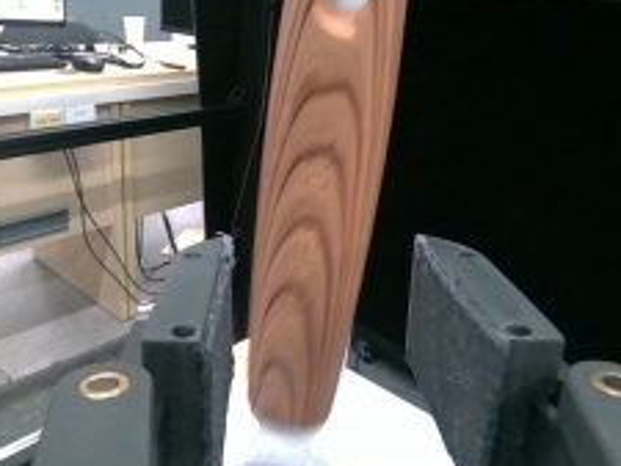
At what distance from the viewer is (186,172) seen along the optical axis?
5.824 ft

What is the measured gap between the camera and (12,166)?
4.561 feet

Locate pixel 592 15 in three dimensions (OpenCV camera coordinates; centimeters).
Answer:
(35.9, -28.0, 80.9)

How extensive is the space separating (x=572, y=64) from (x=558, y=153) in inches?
4.70

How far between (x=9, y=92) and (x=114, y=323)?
2.683ft

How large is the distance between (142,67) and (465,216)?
4.063 feet

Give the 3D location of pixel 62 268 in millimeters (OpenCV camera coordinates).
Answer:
(-898, 129, 2090)

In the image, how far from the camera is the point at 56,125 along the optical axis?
56.38 inches

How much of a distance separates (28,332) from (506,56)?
63.01 inches

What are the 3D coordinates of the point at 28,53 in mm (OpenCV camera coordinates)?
(-831, -529, 1714)

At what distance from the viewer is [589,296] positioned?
89.6 cm

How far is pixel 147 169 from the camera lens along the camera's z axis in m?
1.673

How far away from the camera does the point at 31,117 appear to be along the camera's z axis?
1394 millimetres

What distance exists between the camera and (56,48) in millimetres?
1847

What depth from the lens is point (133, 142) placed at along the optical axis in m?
1.613

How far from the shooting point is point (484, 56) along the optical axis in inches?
35.78

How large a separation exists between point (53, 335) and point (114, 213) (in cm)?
49.9

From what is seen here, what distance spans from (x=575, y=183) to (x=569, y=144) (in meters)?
0.055
